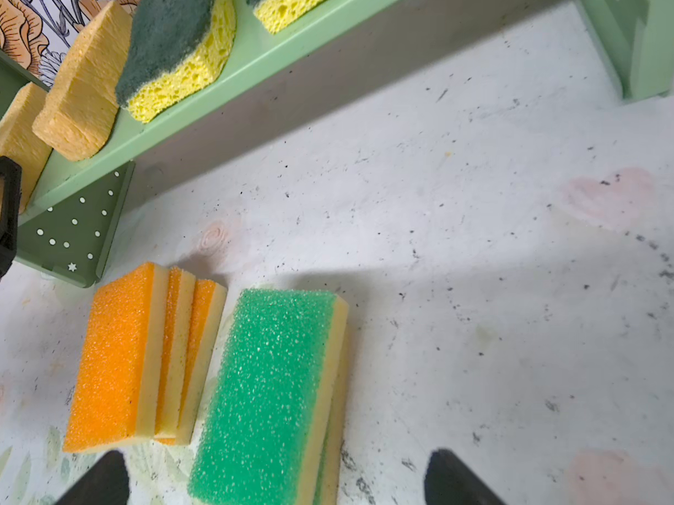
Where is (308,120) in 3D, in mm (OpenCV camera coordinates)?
(-29, -112, 342)

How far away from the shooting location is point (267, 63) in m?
0.17

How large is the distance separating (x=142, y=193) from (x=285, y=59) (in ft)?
1.15

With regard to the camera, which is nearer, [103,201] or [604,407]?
[604,407]

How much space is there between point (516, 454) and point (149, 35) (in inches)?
10.57

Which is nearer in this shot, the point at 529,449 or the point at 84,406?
the point at 529,449

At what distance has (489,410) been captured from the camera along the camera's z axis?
0.623 feet

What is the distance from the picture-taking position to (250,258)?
0.30m

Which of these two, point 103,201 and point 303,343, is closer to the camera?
point 303,343

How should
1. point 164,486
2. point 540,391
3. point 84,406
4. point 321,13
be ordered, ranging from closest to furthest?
point 321,13
point 540,391
point 84,406
point 164,486

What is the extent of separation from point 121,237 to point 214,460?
331mm

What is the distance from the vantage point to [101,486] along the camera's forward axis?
71 mm

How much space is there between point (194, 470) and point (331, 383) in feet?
0.29

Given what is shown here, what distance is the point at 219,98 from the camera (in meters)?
0.19

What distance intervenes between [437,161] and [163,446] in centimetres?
27.8

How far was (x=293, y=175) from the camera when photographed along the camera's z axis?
0.32 m

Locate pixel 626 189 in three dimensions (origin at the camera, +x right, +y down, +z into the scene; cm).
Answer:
(13.7, -2.8, 20.6)

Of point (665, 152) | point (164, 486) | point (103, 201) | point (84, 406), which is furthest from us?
point (103, 201)

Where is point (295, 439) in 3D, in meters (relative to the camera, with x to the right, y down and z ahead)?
(-0.022, 0.086, 0.180)

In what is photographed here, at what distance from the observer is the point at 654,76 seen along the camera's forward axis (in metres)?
0.20

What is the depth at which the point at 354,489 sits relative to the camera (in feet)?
0.66

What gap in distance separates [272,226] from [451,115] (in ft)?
0.50

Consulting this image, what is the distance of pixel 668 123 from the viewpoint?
21.1 centimetres
